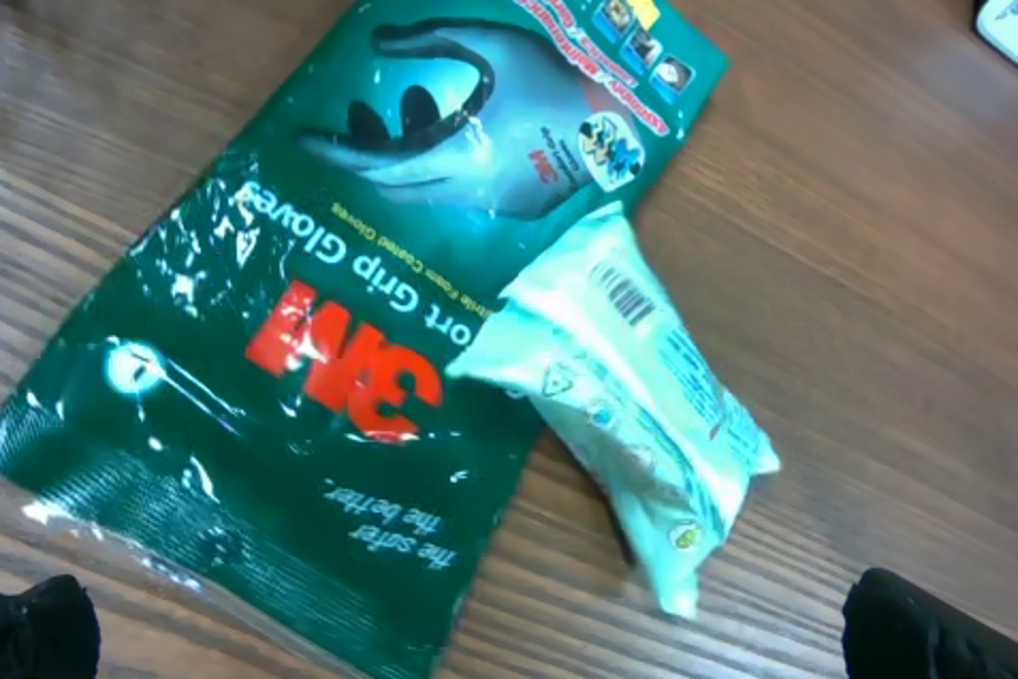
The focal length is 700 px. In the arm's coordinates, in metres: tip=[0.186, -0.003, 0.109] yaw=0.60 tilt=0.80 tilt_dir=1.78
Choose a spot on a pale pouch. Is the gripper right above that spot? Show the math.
Pale pouch: at (585, 346)
Where the gripper would land: (328, 581)
Error right in the image ≈ 0.067 m
Error up in the image ≈ 0.070 m
Image right, in the arm's axes = (cos(yaw), sin(yaw)) = (cos(0.60), sin(0.60)) = (0.825, 0.565)
Image up, in the arm's axes = (-sin(yaw), cos(yaw)) = (-0.565, 0.825)
Move = error right · image right + error up · image up = 0.067 · (0.825, 0.565) + 0.070 · (-0.565, 0.825) = (0.016, 0.096) m
Target = tip + move = (0.186, -0.003) + (0.016, 0.096) = (0.202, 0.093) m
Distance to move = √(0.016² + 0.096²) = 0.097 m
Lined up (within 0.02 m)? 0.097 ≥ 0.02, so no
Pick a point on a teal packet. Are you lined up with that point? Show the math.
Teal packet: at (235, 421)
Where the gripper would land: (328, 581)
Error right in the image ≈ -0.030 m
Error up in the image ≈ 0.045 m
Image right, in the arm's axes = (cos(yaw), sin(yaw)) = (cos(0.60), sin(0.60)) = (0.825, 0.565)
Image up, in the arm's axes = (-sin(yaw), cos(yaw)) = (-0.565, 0.825)
Move = error right · image right + error up · image up = -0.030 · (0.825, 0.565) + 0.045 · (-0.565, 0.825) = (-0.050, 0.020) m
Target = tip + move = (0.186, -0.003) + (-0.050, 0.020) = (0.136, 0.017) m
Distance to move = √((-0.050)² + 0.020²) = 0.054 m
Lined up (within 0.02 m)? 0.054 ≥ 0.02, so no
